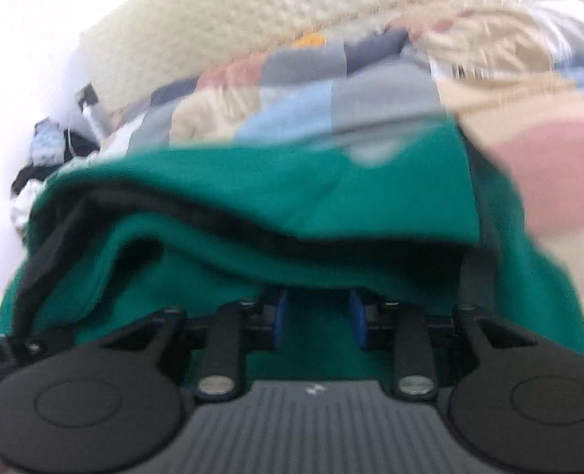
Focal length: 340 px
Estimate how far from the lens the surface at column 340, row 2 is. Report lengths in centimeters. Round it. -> 79 centimeters
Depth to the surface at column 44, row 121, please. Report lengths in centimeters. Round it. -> 115 centimeters
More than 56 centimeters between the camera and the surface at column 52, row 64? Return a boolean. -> true
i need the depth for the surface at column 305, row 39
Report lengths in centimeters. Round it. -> 85 centimeters
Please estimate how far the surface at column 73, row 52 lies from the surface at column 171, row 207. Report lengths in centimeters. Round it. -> 145 centimeters
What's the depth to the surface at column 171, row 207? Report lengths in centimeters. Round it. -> 12 centimeters
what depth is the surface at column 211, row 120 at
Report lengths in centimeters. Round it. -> 66 centimeters
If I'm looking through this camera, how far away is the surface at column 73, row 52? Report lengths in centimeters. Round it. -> 103 centimeters
